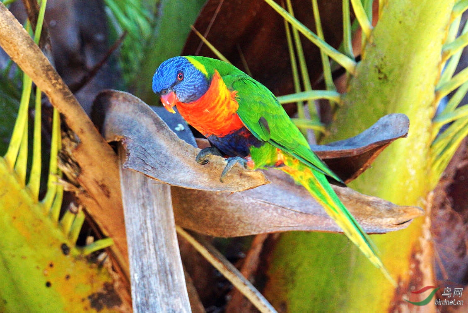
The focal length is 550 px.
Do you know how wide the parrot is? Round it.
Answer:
8 centimeters.
